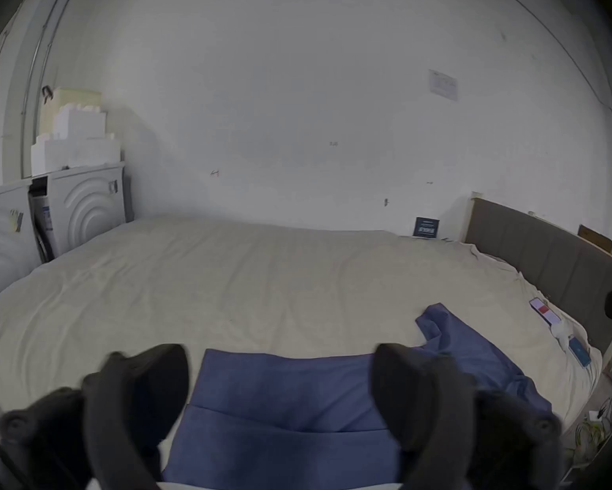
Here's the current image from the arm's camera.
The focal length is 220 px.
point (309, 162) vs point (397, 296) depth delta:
53.8 centimeters.
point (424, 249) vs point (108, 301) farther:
Point (424, 249).
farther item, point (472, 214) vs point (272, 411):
Point (472, 214).
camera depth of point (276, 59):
93.3 centimeters.
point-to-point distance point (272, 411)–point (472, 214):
146.1 centimeters.
